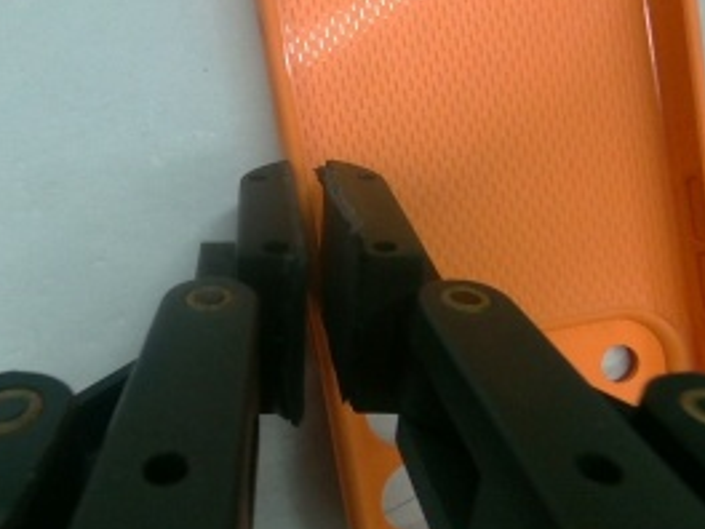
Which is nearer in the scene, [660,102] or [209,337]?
[209,337]

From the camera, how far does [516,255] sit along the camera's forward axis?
4.67 inches

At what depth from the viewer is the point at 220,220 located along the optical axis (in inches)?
4.24

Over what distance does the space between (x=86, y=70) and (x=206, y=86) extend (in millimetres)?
22

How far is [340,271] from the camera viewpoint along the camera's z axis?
0.088 m

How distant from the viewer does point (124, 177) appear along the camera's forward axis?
103mm

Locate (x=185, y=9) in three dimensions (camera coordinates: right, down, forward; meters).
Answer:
(-0.031, -0.047, 0.103)

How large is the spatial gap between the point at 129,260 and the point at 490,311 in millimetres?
66

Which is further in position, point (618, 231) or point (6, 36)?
point (618, 231)

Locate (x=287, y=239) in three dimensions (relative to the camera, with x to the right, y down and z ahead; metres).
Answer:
(-0.010, -0.004, 0.082)

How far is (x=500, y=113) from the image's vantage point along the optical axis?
0.378 ft

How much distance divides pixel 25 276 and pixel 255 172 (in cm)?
4.8

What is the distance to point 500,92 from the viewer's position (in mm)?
115

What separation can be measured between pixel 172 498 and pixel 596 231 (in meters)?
0.101

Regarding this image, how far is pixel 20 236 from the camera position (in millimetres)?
100

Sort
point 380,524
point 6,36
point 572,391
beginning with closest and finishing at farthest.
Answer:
point 572,391, point 6,36, point 380,524

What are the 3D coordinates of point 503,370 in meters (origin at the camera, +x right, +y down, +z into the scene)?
(0.016, 0.011, 0.066)

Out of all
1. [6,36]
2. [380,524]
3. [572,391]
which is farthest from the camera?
[380,524]

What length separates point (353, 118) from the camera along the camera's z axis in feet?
0.360

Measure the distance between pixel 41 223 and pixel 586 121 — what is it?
0.106 m

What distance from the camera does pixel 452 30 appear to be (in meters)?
0.112

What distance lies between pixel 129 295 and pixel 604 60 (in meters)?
0.101

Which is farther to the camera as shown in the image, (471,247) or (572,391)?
(471,247)
